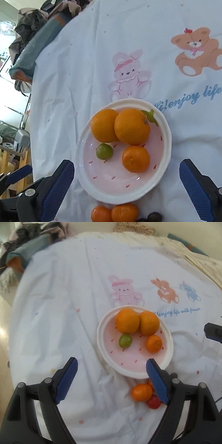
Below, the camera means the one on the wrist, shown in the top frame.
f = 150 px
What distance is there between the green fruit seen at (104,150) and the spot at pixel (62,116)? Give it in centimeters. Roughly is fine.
21 cm
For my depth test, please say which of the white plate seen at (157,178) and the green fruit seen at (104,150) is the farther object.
The green fruit
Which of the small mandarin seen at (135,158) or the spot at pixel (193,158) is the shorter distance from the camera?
The spot at pixel (193,158)
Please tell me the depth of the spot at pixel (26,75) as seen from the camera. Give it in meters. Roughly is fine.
0.50 m
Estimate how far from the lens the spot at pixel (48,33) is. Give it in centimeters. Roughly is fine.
63 cm
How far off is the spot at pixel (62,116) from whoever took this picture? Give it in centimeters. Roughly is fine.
43 cm
